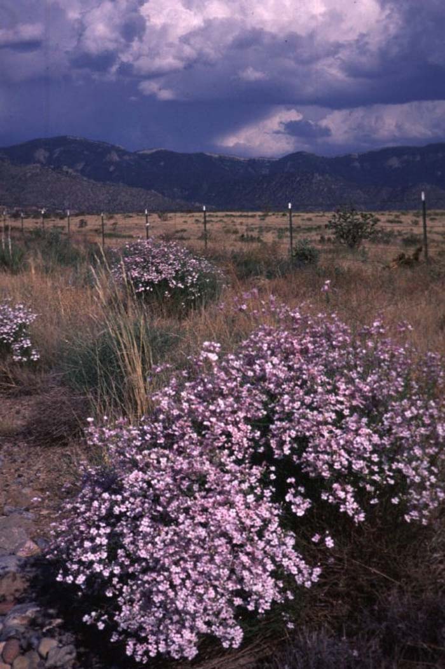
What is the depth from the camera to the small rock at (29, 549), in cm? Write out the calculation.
Opposite edges: (36, 543), (21, 557)
Physical size across the line of sight: about 12.3 cm
Size in the image = sqrt((36 - 21)^2 + (557 - 543)^2) = 21 px
Focal length: about 780 px
Depth = focal length * physical size / size in the image = 780 * 12.3 / 21 = 456.9 cm
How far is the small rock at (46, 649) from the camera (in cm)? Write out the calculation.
Opposite edges: (54, 638), (40, 656)
Physical size across the line of sight: about 10.5 cm
Size in the image = sqrt((54 - 40)^2 + (656 - 638)^2) = 23 px
Depth = focal length * physical size / size in the image = 780 * 10.5 / 23 = 356.1 cm
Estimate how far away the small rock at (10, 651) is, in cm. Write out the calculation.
Opposite edges: (11, 639), (11, 666)
Physical size across the line of sight: about 13.1 cm
Size in the image = 666 - 639 = 27 px
Depth = focal length * physical size / size in the image = 780 * 13.1 / 27 = 378.4 cm
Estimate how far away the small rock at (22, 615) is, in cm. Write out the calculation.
Opposite edges: (6, 626), (33, 603)
Physical size across the line of sight: about 18.0 cm
Size in the image = sqrt((33 - 6)^2 + (626 - 603)^2) = 35 px
Depth = focal length * physical size / size in the image = 780 * 18.0 / 35 = 401.1 cm
